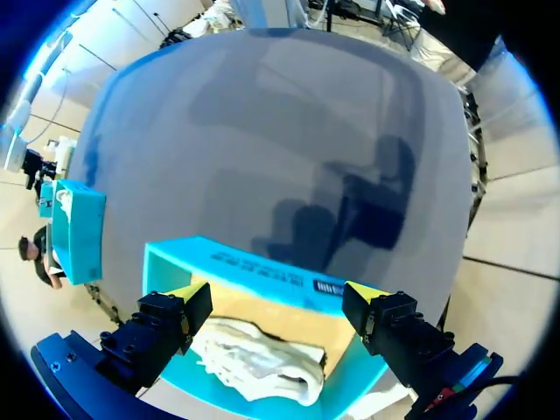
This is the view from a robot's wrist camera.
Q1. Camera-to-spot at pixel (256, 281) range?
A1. 21 centimeters

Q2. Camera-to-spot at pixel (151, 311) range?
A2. 6 centimeters

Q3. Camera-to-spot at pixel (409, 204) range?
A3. 29 centimeters

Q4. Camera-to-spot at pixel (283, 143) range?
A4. 33 centimeters

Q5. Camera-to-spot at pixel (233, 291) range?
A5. 33 centimeters

